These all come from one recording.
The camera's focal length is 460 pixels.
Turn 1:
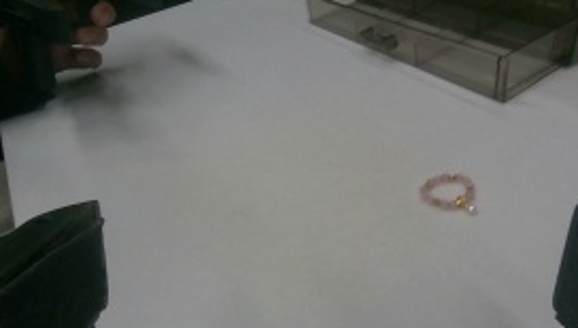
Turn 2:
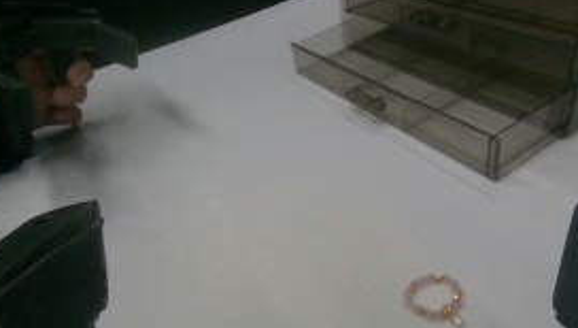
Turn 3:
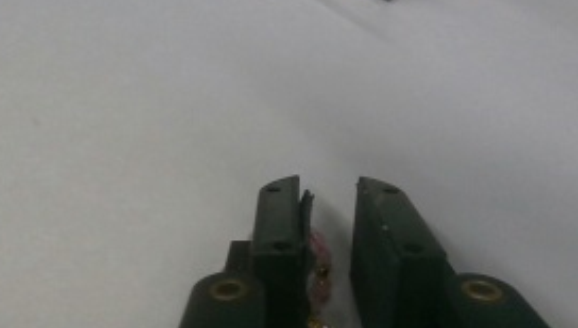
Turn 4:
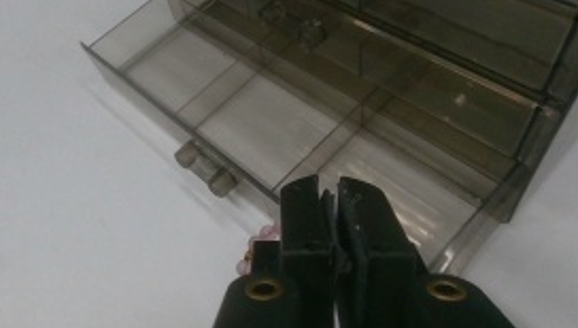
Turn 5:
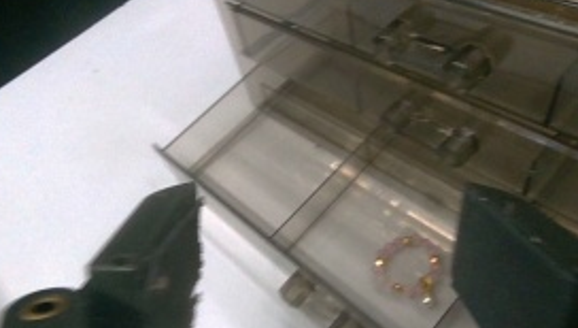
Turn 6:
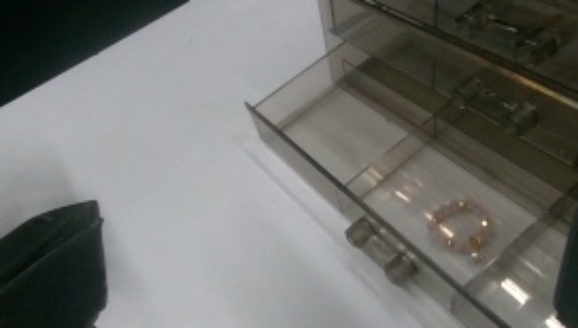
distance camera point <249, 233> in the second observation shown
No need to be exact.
About 28 cm
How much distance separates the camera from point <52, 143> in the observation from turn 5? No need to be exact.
About 29 cm
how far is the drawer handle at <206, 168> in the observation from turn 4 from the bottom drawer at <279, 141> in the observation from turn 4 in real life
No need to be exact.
About 4 cm
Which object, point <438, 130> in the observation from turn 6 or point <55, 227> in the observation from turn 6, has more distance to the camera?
Point <438, 130> in the observation from turn 6
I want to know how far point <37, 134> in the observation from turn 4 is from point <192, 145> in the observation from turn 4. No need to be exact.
About 11 cm
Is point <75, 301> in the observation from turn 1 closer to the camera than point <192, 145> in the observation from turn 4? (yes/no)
Yes
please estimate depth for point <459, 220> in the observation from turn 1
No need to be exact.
About 23 cm
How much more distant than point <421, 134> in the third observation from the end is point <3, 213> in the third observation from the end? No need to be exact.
About 3 cm
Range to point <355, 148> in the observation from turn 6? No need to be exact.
About 26 cm
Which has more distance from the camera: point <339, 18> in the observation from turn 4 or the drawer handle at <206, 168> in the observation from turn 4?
The drawer handle at <206, 168> in the observation from turn 4
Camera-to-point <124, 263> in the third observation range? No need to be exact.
About 12 cm
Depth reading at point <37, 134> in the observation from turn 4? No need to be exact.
About 27 cm
